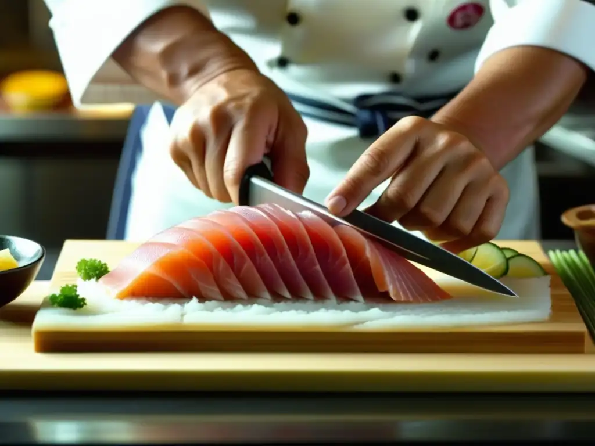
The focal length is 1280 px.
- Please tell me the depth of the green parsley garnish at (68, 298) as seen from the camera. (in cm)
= 89.7
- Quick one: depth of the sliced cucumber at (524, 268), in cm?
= 100.0
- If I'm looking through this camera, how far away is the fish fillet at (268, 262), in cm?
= 93.1
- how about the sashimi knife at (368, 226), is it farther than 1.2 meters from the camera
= no
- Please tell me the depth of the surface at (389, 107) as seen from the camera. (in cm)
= 116.4
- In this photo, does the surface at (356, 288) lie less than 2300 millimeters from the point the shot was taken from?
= yes
